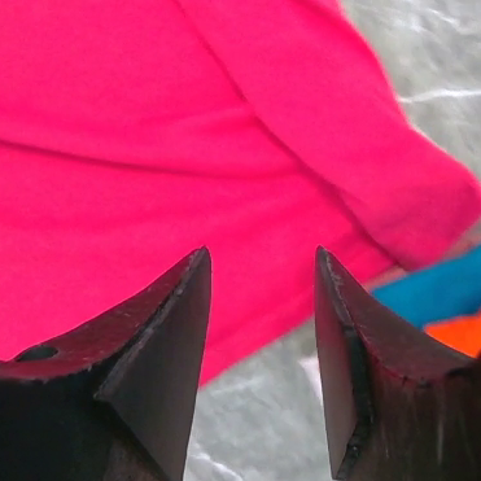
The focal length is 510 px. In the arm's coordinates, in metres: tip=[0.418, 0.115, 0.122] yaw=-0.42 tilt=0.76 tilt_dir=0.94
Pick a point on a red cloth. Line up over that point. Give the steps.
Red cloth: at (110, 82)
Going straight down, the gripper lands at: (228, 208)
Offset right in the image ≈ -0.053 m
Offset up in the image ≈ 0.060 m
Image right, in the arm's axes = (cos(yaw), sin(yaw)) = (cos(-0.42), sin(-0.42)) = (0.913, -0.408)
Image up, in the arm's axes = (-sin(yaw), cos(yaw)) = (0.408, 0.913)
Move = offset right × image right + offset up × image up = -0.053 × (0.913, -0.408) + 0.060 × (0.408, 0.913) = (-0.024, 0.076) m
Goal = tip + move = (0.418, 0.115) + (-0.024, 0.076) = (0.394, 0.191) m
Distance to move = √((-0.024)² + 0.076²) = 0.080 m
Lined up to begin with (within 0.02 m)? 0.080 ≥ 0.02, so no
